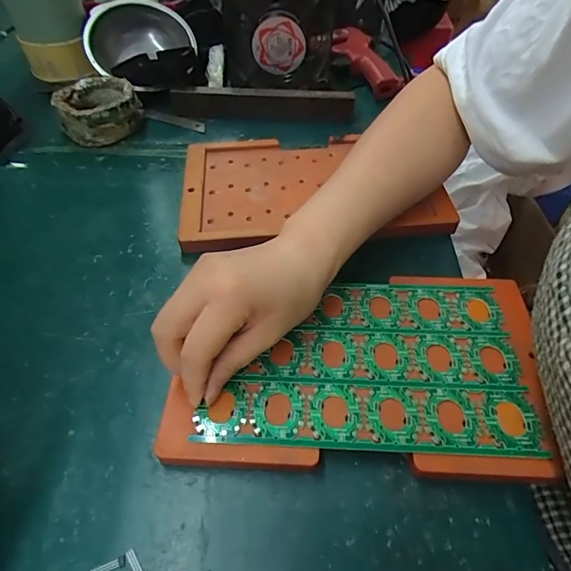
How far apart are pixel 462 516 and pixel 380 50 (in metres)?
0.579

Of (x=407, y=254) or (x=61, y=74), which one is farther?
(x=61, y=74)

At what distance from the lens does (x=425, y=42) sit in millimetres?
1314

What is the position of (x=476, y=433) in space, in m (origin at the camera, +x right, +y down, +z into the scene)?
(0.110, 0.085, 0.237)

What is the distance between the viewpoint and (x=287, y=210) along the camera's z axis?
37.1 centimetres

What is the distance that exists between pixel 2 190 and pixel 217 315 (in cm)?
31.9

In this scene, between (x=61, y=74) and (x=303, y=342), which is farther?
(x=61, y=74)

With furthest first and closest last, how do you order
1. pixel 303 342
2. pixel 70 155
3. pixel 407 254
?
pixel 70 155 → pixel 407 254 → pixel 303 342

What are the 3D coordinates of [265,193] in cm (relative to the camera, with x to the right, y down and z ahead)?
(-1.9, -8.6, 38.5)

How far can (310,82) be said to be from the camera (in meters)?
0.500

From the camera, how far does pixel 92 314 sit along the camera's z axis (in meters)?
0.311

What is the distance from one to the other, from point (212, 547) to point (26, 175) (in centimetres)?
38.6

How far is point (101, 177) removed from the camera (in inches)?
16.22

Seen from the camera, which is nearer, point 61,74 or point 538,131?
point 538,131

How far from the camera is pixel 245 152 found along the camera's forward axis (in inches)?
16.52

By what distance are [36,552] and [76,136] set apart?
0.386 m

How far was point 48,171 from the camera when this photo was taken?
41.8cm

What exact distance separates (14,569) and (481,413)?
10.51 inches

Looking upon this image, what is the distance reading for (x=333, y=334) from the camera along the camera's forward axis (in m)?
0.281

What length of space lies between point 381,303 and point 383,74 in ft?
1.106

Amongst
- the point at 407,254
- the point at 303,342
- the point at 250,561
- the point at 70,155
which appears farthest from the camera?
the point at 70,155

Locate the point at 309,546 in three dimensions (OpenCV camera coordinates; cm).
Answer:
(1.2, 13.8, 21.8)

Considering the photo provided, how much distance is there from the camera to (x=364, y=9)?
593 millimetres
